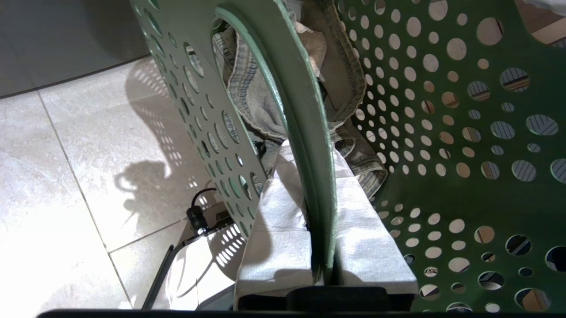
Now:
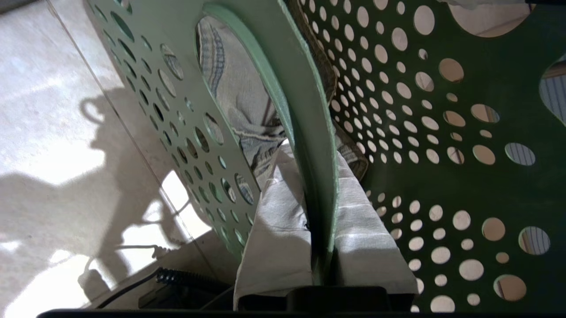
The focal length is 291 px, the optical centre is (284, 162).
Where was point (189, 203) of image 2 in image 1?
hidden
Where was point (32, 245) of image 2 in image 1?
[160, 176]
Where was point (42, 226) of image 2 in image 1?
[167, 166]
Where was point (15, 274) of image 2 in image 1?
[150, 191]
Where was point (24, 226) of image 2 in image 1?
[158, 164]
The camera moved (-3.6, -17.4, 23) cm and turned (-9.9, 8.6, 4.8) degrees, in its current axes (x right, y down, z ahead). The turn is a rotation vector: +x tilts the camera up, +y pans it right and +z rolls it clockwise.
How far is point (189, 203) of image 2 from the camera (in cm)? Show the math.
In image 1: hidden, so can't triangulate
Estimated depth ~ 52.6 cm
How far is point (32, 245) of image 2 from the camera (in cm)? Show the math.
In image 1: (160, 176)
Lens distortion: small
With the camera's turn undone = (160, 176) rotated by (9.9, -8.6, -4.8) degrees = (103, 138)
Parallax in y = 138 - 245 = -107 px
Pixels from centre = 138 - 162 = -24 px
Depth = (focal length * move down - pixels from centre * move ahead) / parallax = (291 * (-17.4) - (-24) * 23) / (-107) = (-5063.4 - (-552)) / (-107) = -4511.4 / (-107) = 42.2 cm
